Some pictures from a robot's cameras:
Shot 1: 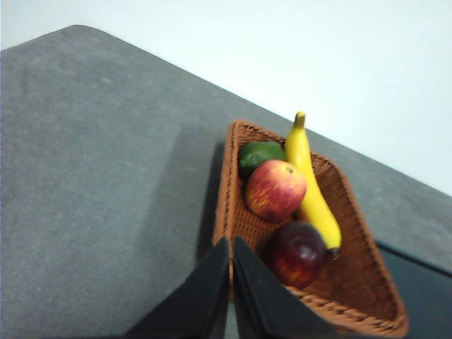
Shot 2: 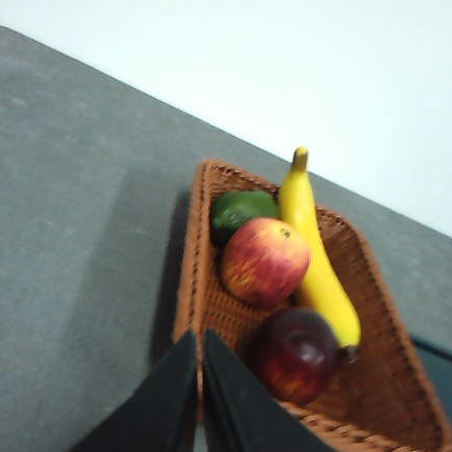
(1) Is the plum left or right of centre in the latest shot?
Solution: right
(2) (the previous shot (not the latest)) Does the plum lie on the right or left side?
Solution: right
